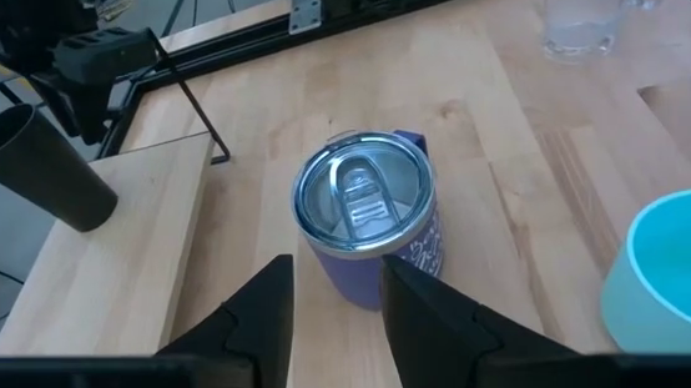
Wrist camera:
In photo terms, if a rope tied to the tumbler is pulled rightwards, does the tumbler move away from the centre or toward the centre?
toward the centre
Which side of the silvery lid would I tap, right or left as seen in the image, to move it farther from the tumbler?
left
